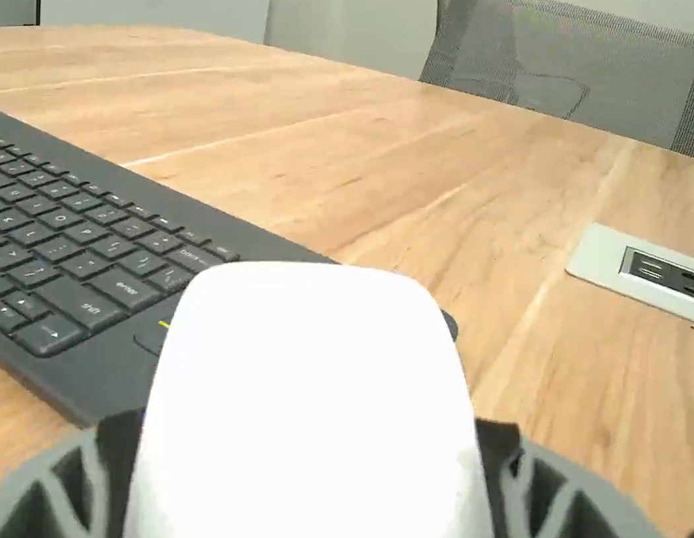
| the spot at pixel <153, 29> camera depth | 100.5 cm |
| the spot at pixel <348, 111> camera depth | 68.7 cm |
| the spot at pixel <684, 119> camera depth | 92.8 cm |
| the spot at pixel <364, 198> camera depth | 44.1 cm |
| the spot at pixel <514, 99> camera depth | 102.6 cm |
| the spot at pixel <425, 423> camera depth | 9.9 cm |
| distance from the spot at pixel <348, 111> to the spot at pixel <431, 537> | 63.4 cm |
